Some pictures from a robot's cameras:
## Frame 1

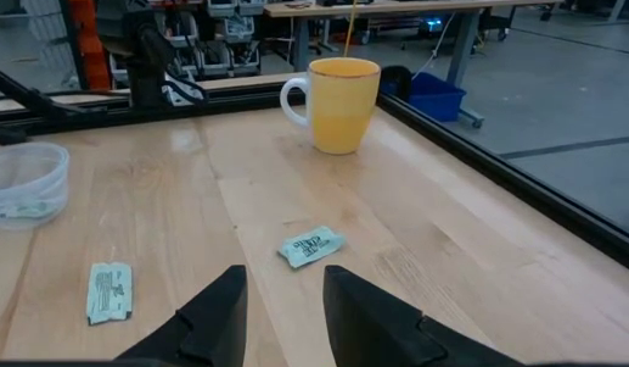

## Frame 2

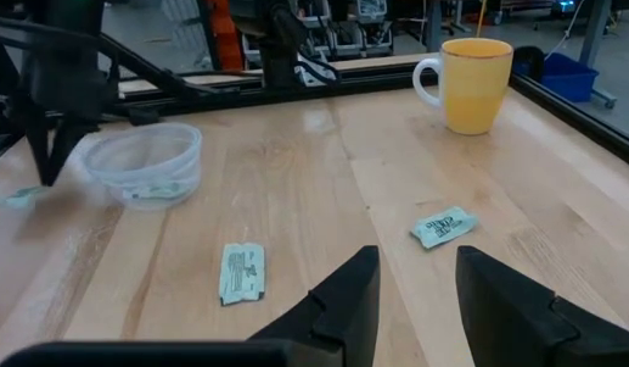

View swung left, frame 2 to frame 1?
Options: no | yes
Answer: no
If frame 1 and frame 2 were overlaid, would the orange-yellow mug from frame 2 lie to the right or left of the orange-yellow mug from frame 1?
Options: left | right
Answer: right
